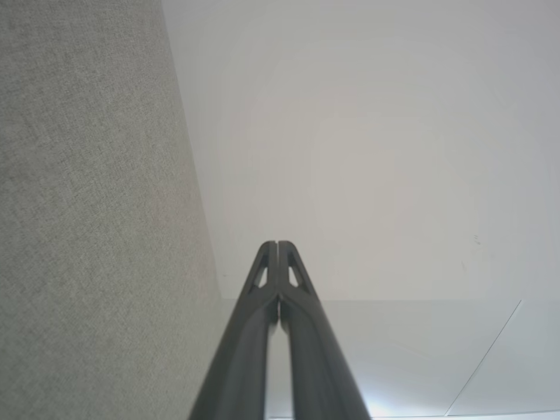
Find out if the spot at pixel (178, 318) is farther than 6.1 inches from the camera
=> yes
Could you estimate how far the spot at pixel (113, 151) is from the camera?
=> 8 inches
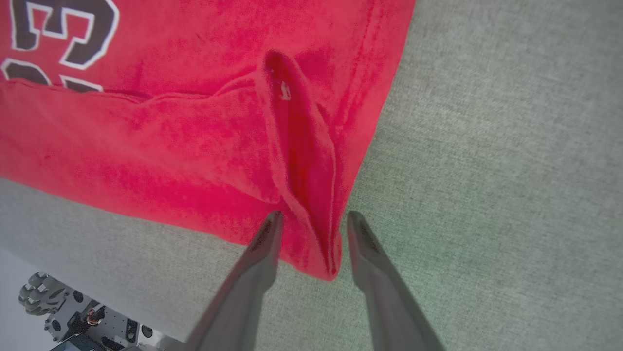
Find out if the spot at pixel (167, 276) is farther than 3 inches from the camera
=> yes
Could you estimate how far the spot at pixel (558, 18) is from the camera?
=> 4 inches
